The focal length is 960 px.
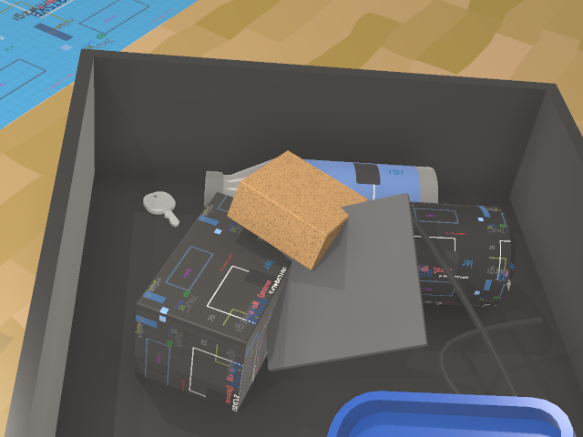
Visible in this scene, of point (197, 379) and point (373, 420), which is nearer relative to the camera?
point (373, 420)

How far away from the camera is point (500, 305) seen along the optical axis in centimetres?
78.0

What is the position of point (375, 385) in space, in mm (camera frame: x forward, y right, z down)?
(698, 61, 121)

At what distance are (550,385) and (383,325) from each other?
0.533ft

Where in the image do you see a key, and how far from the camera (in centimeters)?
[161,206], 81.6 centimeters

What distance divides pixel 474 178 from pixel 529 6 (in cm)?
42.4

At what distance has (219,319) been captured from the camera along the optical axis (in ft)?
2.07

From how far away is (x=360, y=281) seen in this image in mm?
659

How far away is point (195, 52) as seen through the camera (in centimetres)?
102.7

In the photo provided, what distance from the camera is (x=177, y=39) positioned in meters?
1.04

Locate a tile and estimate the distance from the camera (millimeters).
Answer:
(352, 292), 657 millimeters

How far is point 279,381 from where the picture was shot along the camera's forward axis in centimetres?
68.9

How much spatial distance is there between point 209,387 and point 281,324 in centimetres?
6.5

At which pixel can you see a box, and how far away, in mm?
(210, 309), 637 mm

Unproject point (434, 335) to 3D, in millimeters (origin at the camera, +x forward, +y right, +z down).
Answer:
(745, 110, 90)

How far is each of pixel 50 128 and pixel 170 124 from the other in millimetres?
141

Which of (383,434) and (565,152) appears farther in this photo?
(565,152)

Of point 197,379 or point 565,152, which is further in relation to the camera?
point 565,152

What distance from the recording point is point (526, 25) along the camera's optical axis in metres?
1.17

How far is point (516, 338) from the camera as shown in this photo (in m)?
0.75
